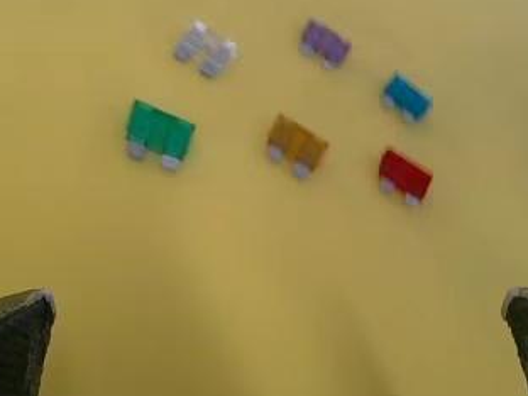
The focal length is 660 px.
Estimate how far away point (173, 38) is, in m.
0.228
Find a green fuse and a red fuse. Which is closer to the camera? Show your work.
Green fuse: at (159, 134), depth ≈ 18.5 cm
Red fuse: at (405, 176), depth ≈ 21.8 cm
Compare the depths: 18.5 < 21.8
Closer: green fuse
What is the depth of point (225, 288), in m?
0.168
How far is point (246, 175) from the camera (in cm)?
19.9
